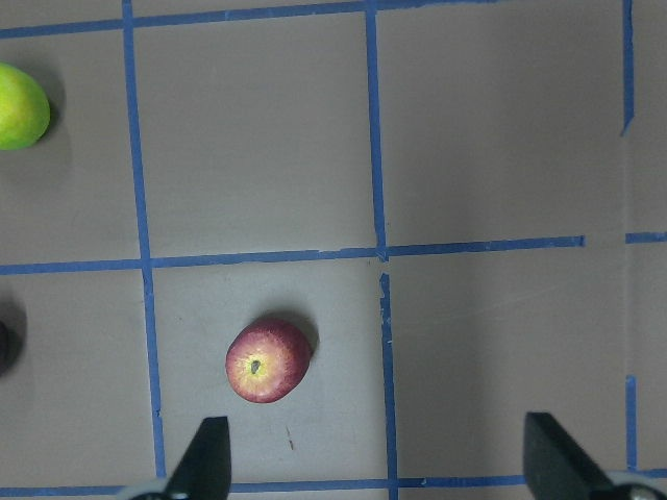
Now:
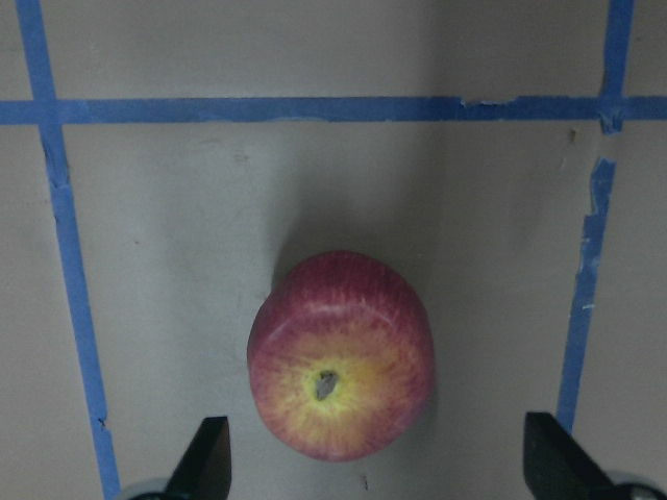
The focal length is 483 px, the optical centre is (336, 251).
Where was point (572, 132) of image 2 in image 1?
[368, 262]
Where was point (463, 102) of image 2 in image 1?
[319, 251]
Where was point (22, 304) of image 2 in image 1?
[126, 350]
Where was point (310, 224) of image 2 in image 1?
[257, 306]
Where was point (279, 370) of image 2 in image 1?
[236, 360]
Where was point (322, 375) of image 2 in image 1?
[253, 362]
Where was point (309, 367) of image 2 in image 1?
[248, 358]
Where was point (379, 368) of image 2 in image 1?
[275, 357]
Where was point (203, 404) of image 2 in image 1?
[208, 400]
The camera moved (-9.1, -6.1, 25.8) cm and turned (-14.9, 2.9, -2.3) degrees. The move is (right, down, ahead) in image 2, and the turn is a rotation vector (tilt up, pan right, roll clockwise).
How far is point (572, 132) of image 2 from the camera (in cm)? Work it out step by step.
Match in image 1: (368, 262)
Lens distortion: small
With the camera's turn undone = (368, 262) rotated by (14.9, -2.9, 2.3) degrees = (346, 135)
Parallax in x = 346 - 572 = -226 px
Pixels from centre = 346 - 336 = 10 px
Depth = (focal length · move right - pixels from centre · move ahead) / parallax = (483 · (-9.1) - 10 · 25.8) / (-226) = (-4395.3 - 258) / (-226) = -4653.3 / (-226) = 20.6 cm
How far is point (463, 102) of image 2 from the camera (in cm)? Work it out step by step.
Match in image 1: (319, 251)
Lens distortion: small
With the camera's turn undone = (319, 251) rotated by (14.9, -2.9, 2.3) degrees = (296, 121)
Parallax in x = 296 - 463 = -167 px
Pixels from centre = 296 - 336 = -40 px
Depth = (focal length · move right - pixels from centre · move ahead) / parallax = (483 · (-9.1) - (-40) · 25.8) / (-167) = (-4395.3 - (-1032)) / (-167) = -3363.3 / (-167) = 20.1 cm
